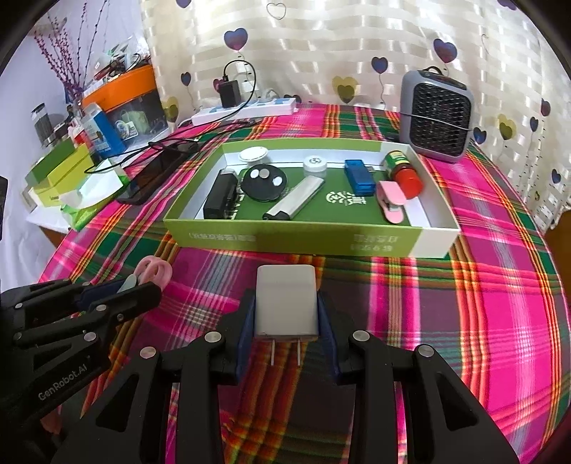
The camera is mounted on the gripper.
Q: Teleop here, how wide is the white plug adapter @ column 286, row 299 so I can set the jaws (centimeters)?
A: Around 3.1 centimeters.
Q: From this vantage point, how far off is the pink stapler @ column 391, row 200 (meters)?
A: Around 0.170 meters.
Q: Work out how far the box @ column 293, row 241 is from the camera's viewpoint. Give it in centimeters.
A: Around 16.1 centimeters.
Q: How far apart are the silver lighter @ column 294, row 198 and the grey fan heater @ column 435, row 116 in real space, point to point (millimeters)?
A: Around 240 millimeters.
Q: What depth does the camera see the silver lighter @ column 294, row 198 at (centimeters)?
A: Around 20.3 centimeters.
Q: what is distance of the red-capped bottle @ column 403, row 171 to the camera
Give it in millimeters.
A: Around 192 millimeters.
